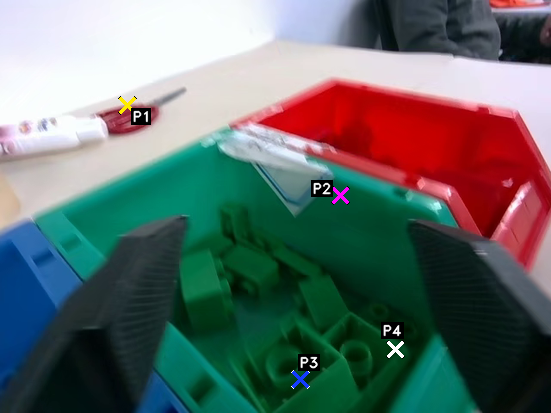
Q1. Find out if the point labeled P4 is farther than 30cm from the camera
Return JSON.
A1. {"answer": false}

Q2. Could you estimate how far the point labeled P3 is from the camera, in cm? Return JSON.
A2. {"answer_cm": 15.0}

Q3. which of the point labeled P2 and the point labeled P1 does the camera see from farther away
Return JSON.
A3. {"answer": "point labeled P1"}

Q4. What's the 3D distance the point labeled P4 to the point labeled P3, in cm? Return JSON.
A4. {"answer_cm": 4.6}

